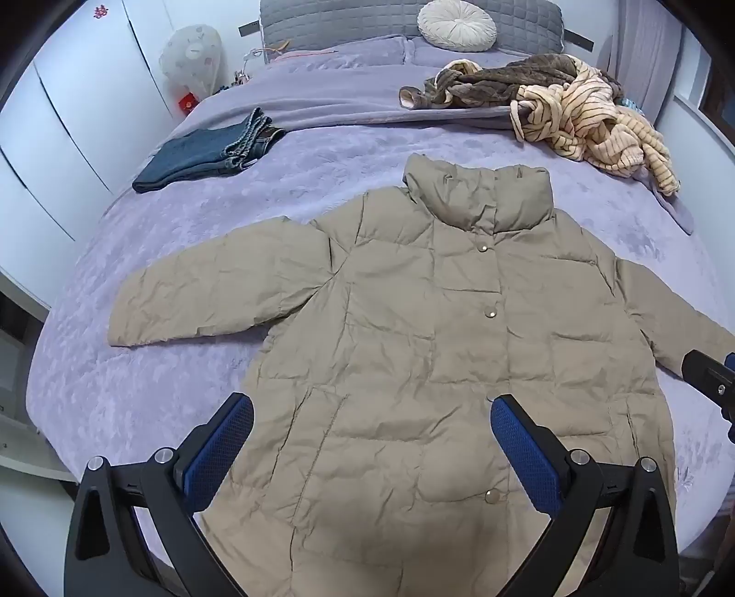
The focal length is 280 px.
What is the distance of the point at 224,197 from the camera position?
471 millimetres

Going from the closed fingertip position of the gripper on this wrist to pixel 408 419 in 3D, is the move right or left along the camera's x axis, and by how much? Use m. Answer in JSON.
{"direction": "right", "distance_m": 0.038}

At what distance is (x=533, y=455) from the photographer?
0.072 m

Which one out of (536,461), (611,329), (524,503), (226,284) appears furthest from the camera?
(226,284)

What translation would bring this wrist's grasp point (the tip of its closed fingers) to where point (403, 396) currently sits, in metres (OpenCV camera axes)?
(0.034, 0.049, 0.150)

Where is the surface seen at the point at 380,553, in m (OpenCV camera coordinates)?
(0.010, 0.225, 0.198)

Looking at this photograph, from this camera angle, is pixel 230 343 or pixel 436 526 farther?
pixel 230 343

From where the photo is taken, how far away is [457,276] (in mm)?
331

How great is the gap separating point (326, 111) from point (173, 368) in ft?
2.241

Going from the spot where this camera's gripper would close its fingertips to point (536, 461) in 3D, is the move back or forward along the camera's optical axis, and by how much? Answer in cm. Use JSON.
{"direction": "back", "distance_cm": 6.1}

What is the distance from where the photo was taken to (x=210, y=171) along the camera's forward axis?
0.534 m

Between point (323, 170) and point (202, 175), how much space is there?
33.1 centimetres

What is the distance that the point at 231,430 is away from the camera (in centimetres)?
9.0

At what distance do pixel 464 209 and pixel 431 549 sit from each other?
0.417 m

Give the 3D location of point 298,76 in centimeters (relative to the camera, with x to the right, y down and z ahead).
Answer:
(-27.2, -90.9, 77.8)

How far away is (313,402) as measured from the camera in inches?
11.36

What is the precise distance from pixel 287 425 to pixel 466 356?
20.7cm

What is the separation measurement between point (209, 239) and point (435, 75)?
86.4cm

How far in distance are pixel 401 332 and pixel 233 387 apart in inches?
8.59

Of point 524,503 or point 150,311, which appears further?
point 150,311

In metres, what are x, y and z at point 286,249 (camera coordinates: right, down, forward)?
(-0.111, -0.088, 0.363)

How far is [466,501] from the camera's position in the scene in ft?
0.711

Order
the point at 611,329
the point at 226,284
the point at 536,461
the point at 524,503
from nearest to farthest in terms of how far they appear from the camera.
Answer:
1. the point at 536,461
2. the point at 524,503
3. the point at 611,329
4. the point at 226,284

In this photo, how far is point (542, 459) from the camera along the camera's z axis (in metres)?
0.066

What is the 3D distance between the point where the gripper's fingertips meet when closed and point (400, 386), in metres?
0.165

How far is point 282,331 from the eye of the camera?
338 mm
